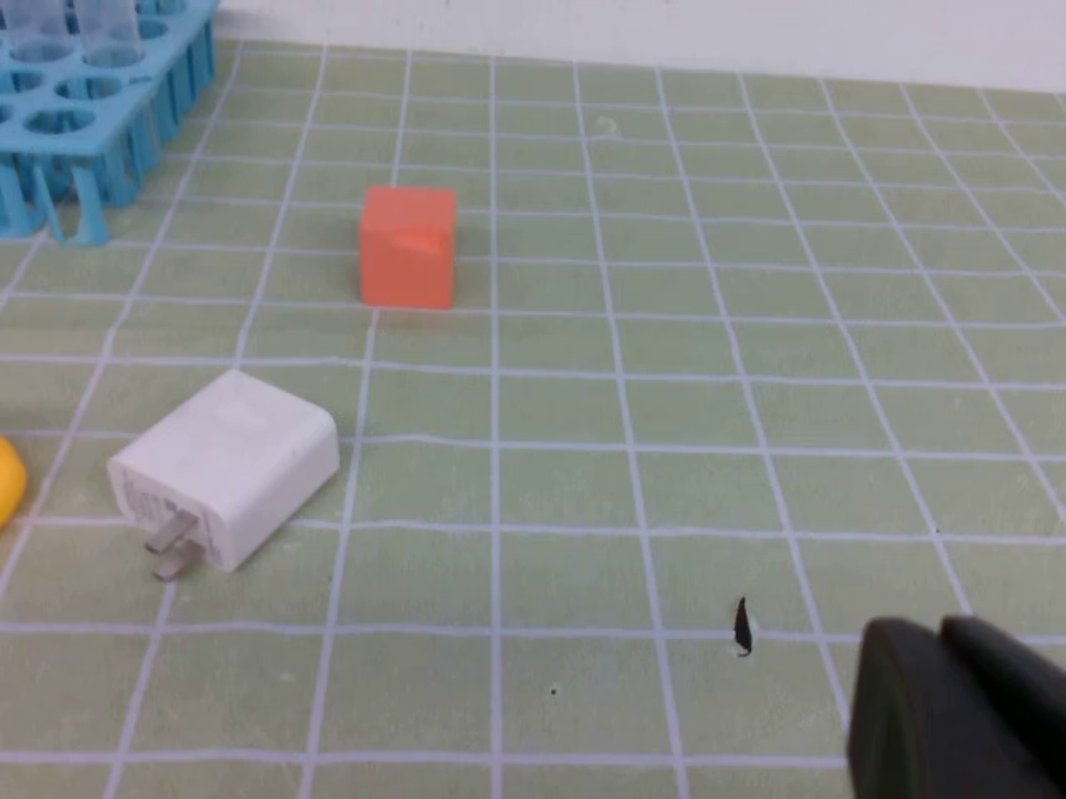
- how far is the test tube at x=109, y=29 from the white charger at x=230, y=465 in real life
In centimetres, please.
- 26.6 cm.
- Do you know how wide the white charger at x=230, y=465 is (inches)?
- 2.5 in.
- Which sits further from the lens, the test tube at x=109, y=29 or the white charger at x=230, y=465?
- The test tube.
